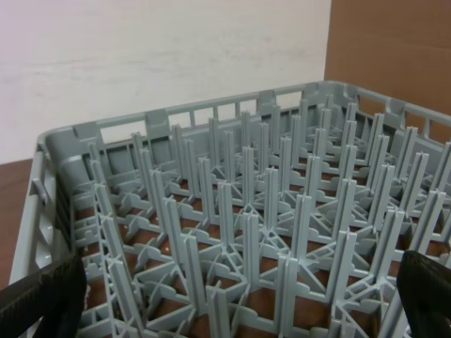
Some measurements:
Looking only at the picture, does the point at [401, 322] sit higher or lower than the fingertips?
lower
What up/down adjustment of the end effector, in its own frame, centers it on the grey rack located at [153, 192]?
106 mm down
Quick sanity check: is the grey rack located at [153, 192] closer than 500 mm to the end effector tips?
yes
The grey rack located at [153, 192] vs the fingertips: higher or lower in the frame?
higher
